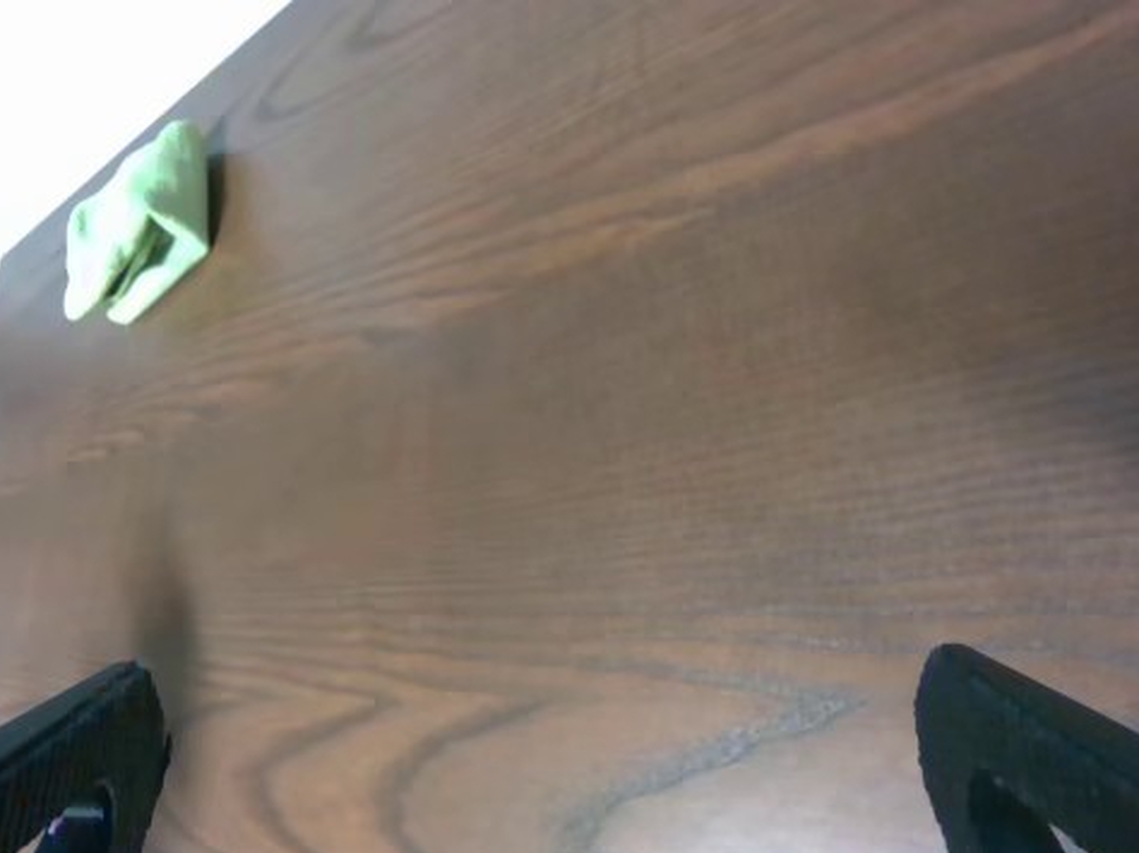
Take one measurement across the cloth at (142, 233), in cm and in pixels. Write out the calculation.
True size ≈ 8.1 cm
Opposite edges: (103, 190), (181, 276)
Apparent size = √((181 − 103)² + (276 − 190)²) = 116 px
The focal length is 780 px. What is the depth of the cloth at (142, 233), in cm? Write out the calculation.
Depth = focal length × true size / apparent size = 780 × 8.1 / 116 = 54.5 cm
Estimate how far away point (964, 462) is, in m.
0.219
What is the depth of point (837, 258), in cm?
26.0
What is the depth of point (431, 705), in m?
0.321
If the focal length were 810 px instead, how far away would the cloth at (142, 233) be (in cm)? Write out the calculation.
Depth = focal length × true size / apparent size = 810 × 8.1 / 116 = 56.6 cm
